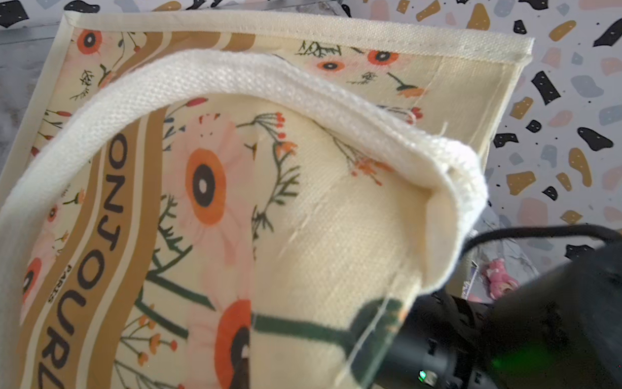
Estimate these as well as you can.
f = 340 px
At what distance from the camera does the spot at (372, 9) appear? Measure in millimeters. 796 mm
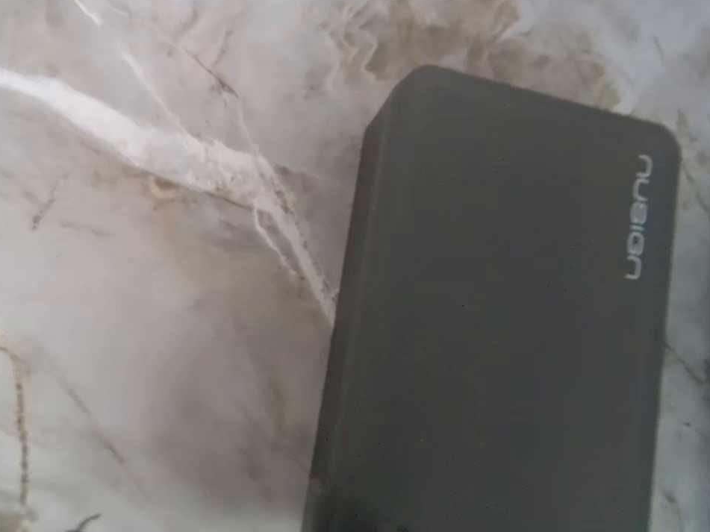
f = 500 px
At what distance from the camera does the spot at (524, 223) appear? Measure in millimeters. 120 mm
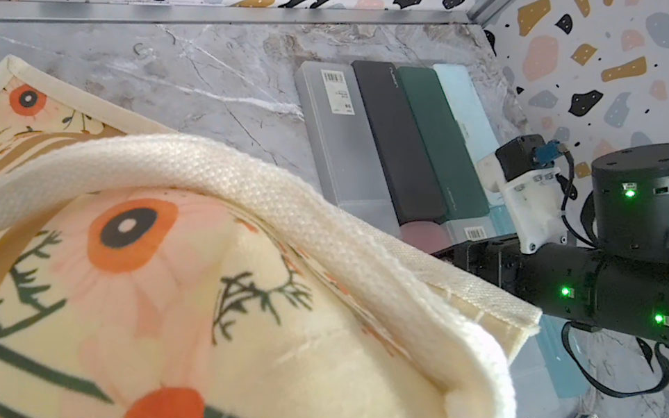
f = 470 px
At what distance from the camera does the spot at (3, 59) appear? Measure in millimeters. 367 mm
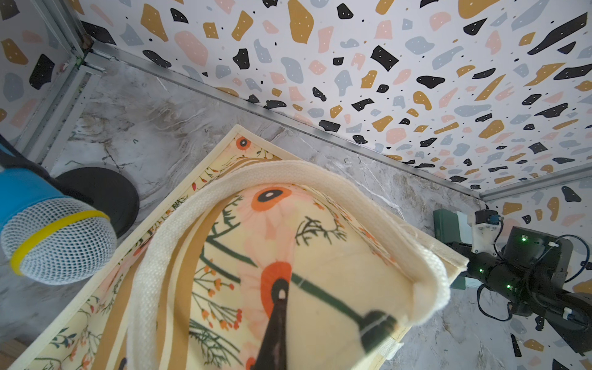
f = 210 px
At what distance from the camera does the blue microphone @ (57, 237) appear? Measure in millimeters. 129 mm
